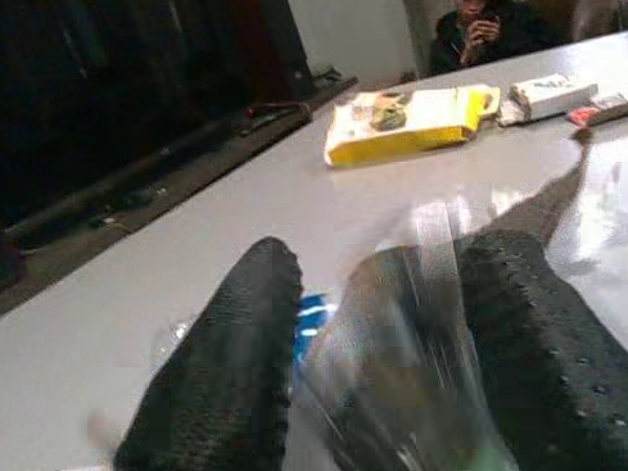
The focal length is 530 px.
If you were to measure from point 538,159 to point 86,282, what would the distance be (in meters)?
0.48

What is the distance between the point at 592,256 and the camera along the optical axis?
0.30 metres

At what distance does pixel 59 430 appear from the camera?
321 mm

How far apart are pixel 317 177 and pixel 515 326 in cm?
57.1

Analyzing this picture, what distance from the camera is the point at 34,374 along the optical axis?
1.336 feet

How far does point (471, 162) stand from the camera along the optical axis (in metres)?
0.51

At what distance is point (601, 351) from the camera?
0.206 feet

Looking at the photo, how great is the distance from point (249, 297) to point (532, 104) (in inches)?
21.24

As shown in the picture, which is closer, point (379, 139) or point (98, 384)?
point (98, 384)

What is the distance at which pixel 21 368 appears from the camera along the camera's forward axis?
1.395ft

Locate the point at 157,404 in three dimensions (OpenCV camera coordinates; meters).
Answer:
(-0.019, 0.020, 0.064)

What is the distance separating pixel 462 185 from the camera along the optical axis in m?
0.46

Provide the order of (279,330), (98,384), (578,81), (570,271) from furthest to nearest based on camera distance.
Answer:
1. (578,81)
2. (98,384)
3. (570,271)
4. (279,330)

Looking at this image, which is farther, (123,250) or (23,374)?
(123,250)

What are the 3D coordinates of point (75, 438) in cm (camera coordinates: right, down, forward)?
(-13.8, 11.7, 30.9)

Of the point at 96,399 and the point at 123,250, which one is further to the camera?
the point at 123,250

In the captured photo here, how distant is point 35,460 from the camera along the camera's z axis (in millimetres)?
302

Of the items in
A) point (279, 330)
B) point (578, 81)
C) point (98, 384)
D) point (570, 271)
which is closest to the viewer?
point (279, 330)

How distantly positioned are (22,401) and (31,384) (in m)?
0.02

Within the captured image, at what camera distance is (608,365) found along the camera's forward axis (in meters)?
0.06

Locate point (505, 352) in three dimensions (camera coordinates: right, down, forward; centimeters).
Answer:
(2.7, 1.7, 7.4)

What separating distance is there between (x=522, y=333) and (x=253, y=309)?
0.04 m

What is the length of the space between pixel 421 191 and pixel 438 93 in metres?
0.19
